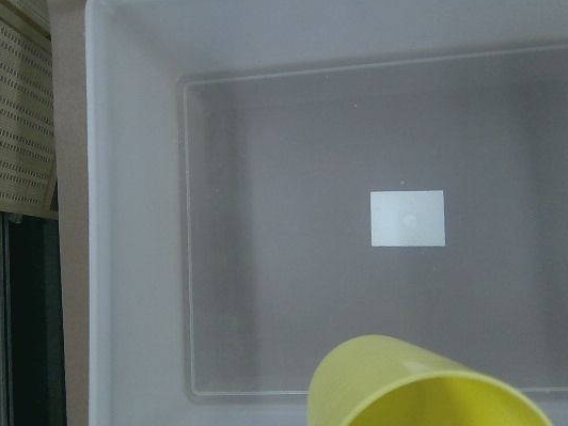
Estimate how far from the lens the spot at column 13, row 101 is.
1028 mm
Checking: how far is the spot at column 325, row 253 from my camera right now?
318 mm
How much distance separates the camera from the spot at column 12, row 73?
1017 mm
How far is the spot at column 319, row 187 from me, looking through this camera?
323 mm
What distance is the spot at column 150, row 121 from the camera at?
299 mm
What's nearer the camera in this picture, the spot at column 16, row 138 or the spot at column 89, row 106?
the spot at column 89, row 106
